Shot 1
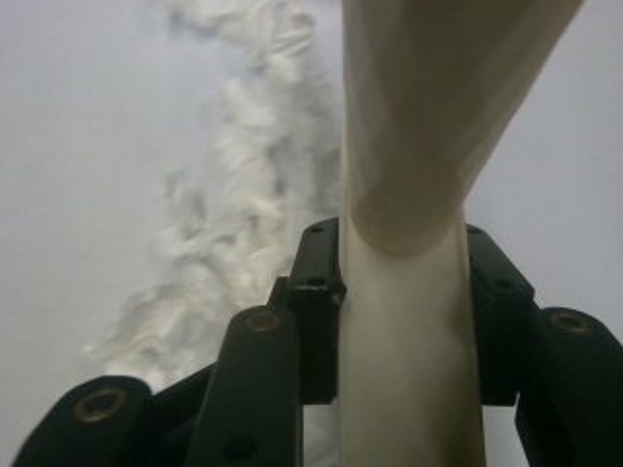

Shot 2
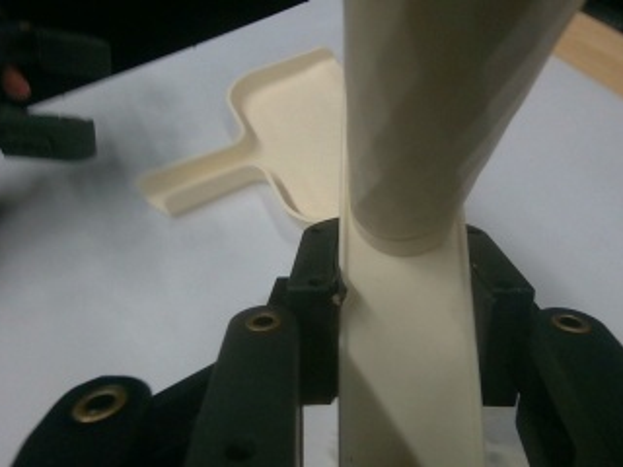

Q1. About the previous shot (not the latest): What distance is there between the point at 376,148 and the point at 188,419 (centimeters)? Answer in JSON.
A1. {"result_cm": 5.1}

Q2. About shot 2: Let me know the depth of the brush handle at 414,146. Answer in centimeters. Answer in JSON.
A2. {"result_cm": 5.7}

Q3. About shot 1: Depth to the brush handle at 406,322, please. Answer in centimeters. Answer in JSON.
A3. {"result_cm": 8.1}

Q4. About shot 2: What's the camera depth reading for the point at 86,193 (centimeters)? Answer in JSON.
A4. {"result_cm": 32.7}

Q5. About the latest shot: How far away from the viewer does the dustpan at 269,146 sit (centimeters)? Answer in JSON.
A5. {"result_cm": 32.5}

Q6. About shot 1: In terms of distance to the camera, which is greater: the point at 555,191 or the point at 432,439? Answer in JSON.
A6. {"result": "point at 555,191"}

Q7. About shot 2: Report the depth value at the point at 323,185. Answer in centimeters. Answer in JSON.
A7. {"result_cm": 29.3}

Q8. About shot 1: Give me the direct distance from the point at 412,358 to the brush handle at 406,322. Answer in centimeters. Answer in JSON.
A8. {"result_cm": 0.7}

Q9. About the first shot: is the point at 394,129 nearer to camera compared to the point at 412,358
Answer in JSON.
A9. {"result": true}

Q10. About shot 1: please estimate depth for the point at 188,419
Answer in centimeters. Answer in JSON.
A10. {"result_cm": 6.8}

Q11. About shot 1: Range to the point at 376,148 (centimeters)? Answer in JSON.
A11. {"result_cm": 6.3}

